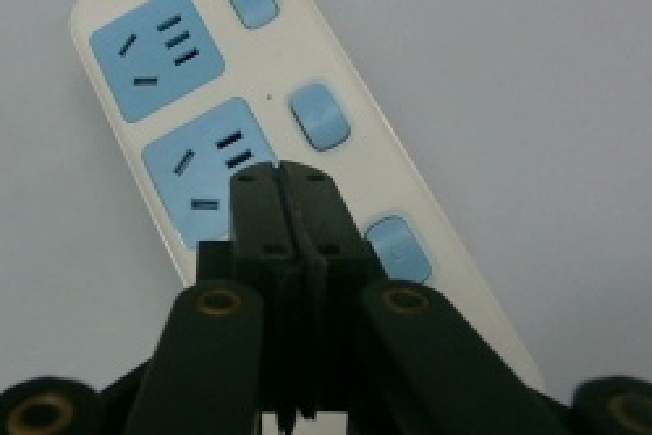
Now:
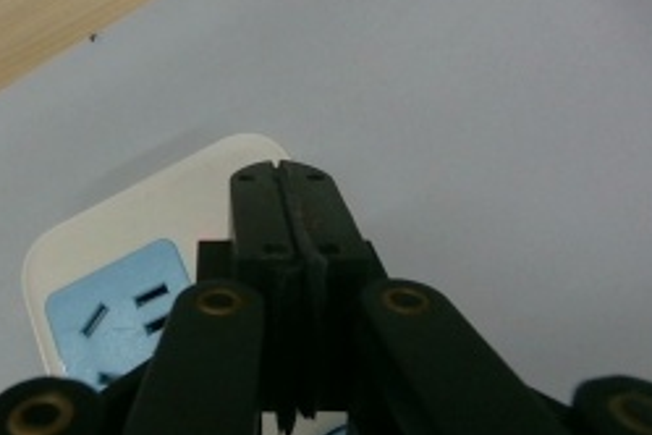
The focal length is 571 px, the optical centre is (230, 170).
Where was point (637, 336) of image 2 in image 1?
[515, 51]
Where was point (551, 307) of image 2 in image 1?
[457, 38]
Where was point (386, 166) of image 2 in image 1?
out of view
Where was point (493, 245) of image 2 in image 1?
[417, 0]
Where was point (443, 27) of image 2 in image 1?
out of view
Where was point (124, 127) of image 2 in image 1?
out of view
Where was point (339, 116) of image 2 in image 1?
out of view
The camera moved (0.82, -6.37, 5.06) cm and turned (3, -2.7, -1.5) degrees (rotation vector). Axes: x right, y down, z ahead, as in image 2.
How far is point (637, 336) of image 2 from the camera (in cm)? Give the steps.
Same point in image 1: (515, 51)
Lens distortion: small
Without the rotation = (515, 51) rotated by (-3, 2.7, 1.5) degrees = (549, 87)
Shift in y = 87 - 336 = -249 px
Pixels from centre = 87 - 170 = -83 px
Depth = (focal length × move down - pixels from centre × move ahead) / shift = (571 × (-6.37) - (-83) × 5.06) / (-249) = (-3637.27 - (-419.98)) / (-249) = -3217.29 / (-249) = 12.9 cm
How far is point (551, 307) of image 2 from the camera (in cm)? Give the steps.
Same point in image 1: (457, 38)
Lens distortion: small
Without the rotation = (457, 38) rotated by (-3, 2.7, 1.5) degrees = (489, 73)
Shift in y = 73 - 307 = -234 px
Pixels from centre = 73 - 170 = -97 px
Depth = (focal length × move down - pixels from centre × move ahead) / shift = (571 × (-6.37) - (-97) × 5.06) / (-234) = (-3637.27 - (-490.82)) / (-234) = -3146.45 / (-234) = 13.4 cm
